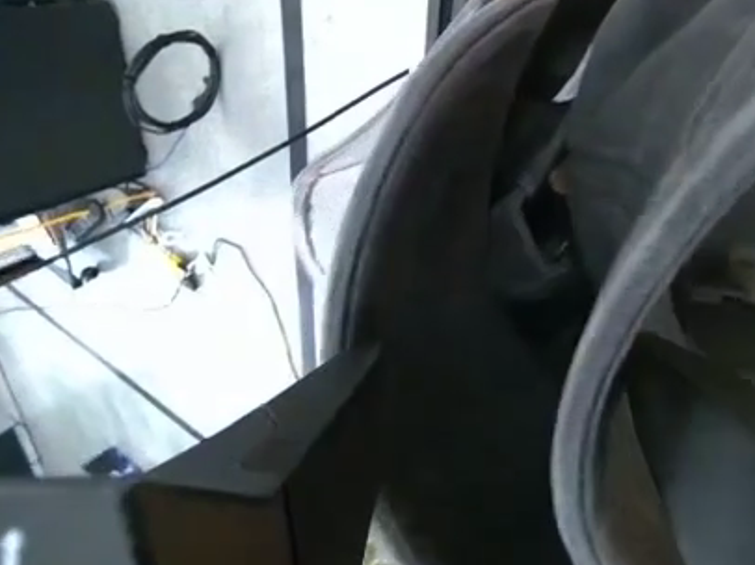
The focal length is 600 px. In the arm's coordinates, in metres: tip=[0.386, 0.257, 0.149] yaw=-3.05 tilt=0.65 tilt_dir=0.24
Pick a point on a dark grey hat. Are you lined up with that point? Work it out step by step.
Dark grey hat: at (603, 383)
Spot straight below the gripper: (585, 300)
Error right in the picture ≈ 0.022 m
Error up in the picture ≈ 0.013 m (measured parallel to the ground, though from here the point appears below the landing spot)
Picture right, in the arm's axes = (cos(yaw), sin(yaw)) = (cos(-3.05), sin(-3.05)) = (-0.996, -0.091)
Picture up, in the arm's axes = (-sin(yaw), cos(yaw)) = (0.091, -0.996)
Move = error right × picture right + error up × picture up = 0.022 × (-0.996, -0.091) + 0.013 × (0.091, -0.996) = (-0.021, -0.015) m
New position = tip + move = (0.386, 0.257) + (-0.021, -0.015) = (0.365, 0.242) m
Distance to move = √((-0.021)² + (-0.015)²) = 0.026 m
Lined up (within 0.02 m)? 0.026 ≥ 0.02, so no
